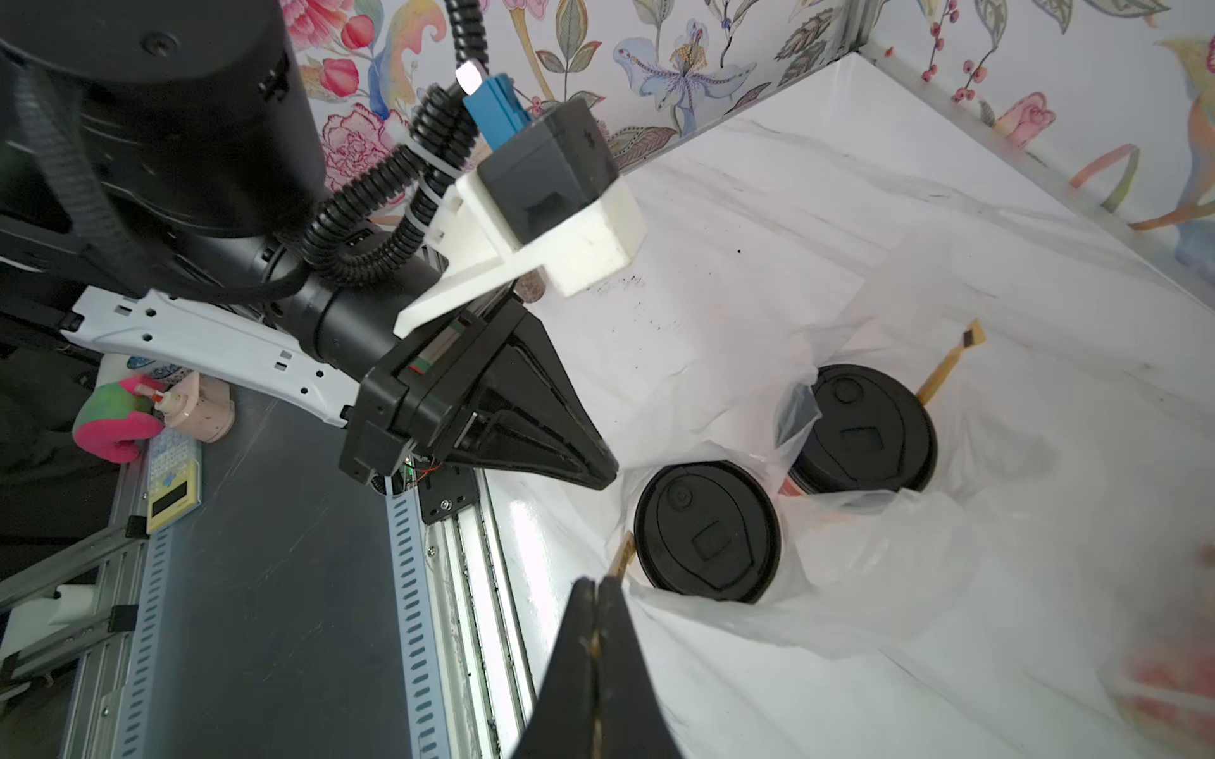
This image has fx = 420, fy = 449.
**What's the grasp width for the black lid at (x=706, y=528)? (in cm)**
8.4 centimeters

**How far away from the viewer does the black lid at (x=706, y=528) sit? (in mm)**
252 millimeters

